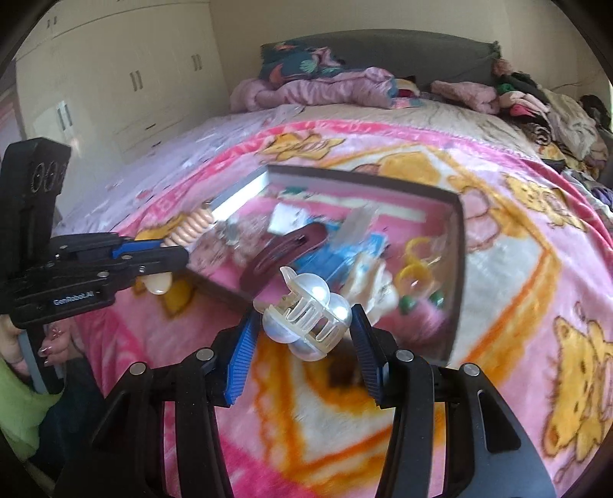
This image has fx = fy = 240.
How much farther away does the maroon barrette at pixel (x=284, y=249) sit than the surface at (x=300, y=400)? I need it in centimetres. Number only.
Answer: 7.6
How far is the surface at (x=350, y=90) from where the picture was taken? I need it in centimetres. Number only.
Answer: 104.2
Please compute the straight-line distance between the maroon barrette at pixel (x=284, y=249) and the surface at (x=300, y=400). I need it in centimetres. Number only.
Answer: 13.8
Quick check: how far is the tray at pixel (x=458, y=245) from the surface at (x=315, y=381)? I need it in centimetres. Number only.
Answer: 18.2
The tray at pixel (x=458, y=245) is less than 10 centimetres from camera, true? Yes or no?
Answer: no
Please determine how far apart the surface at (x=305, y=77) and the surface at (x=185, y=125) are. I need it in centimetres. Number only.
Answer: 160.4
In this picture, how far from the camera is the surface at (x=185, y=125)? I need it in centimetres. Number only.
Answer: 203.3
